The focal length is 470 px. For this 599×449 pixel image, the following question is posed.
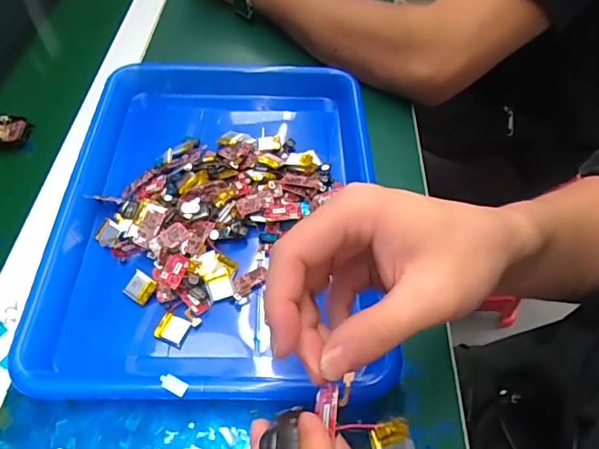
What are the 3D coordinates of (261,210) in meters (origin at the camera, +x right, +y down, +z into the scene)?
(-0.031, -0.011, 0.378)

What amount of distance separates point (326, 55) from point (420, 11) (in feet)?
0.350

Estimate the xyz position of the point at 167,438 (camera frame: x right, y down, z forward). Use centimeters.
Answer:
(-8.1, 13.2, 28.9)

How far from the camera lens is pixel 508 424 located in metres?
0.412

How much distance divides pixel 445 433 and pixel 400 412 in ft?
0.097

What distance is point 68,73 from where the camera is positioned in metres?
1.137

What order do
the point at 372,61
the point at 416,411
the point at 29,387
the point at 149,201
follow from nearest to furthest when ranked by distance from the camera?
1. the point at 29,387
2. the point at 416,411
3. the point at 149,201
4. the point at 372,61

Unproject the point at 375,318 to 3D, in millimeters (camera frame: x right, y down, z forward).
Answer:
(33, 41, 207)

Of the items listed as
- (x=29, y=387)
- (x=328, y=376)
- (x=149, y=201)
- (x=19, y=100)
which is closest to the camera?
(x=328, y=376)

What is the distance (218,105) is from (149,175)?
144 mm

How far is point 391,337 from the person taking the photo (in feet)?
0.670

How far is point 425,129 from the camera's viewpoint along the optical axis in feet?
2.258

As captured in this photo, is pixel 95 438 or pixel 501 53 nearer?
pixel 95 438

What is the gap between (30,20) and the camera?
41.98 inches

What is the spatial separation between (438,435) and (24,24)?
1202 mm

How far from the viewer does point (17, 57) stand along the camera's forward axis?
3.561ft

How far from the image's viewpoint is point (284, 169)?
0.413m

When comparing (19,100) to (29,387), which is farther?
(19,100)

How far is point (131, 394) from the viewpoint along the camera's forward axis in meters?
0.282

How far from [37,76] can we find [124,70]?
32.75 inches

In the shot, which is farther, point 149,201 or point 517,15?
point 517,15

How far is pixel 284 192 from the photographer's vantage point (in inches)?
15.49

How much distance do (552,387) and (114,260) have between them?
0.338 meters
